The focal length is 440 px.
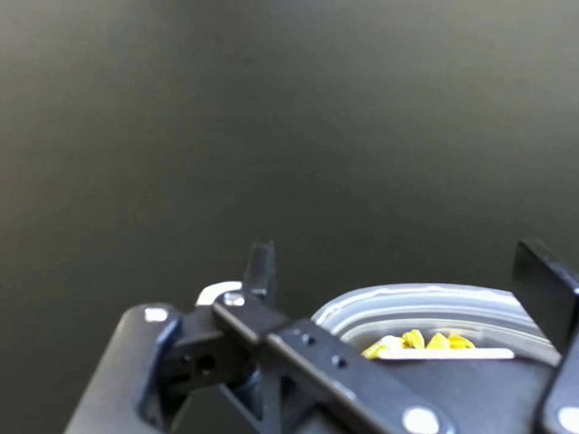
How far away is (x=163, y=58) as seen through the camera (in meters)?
0.289

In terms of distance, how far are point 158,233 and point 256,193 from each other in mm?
61

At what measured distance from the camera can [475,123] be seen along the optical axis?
0.266 m

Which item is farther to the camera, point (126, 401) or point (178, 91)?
point (178, 91)

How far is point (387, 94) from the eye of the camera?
274 millimetres

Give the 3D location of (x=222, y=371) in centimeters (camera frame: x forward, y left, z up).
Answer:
(11.8, 1.7, -4.1)

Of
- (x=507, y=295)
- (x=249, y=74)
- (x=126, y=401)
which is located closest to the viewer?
(x=126, y=401)

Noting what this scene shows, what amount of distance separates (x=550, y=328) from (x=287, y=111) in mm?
193

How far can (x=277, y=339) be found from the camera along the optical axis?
0.092 m

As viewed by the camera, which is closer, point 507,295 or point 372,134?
point 507,295

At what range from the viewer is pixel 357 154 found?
267 mm

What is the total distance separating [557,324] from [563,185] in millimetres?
158

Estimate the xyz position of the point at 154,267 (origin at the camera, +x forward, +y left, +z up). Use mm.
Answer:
(259, 77, -29)

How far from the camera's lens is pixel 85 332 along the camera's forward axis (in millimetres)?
254

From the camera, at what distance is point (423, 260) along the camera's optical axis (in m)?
0.249

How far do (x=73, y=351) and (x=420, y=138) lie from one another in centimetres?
23.4

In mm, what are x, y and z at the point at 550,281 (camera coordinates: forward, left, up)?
(133, -81, -20)

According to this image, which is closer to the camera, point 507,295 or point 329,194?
point 507,295

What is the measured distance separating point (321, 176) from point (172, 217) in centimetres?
9.2

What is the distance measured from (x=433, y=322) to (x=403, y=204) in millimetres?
71

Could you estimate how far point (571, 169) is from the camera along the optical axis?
257 millimetres

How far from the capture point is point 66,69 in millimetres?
291

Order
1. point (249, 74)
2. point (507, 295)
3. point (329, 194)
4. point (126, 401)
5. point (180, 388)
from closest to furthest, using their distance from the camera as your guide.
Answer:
1. point (126, 401)
2. point (180, 388)
3. point (507, 295)
4. point (329, 194)
5. point (249, 74)
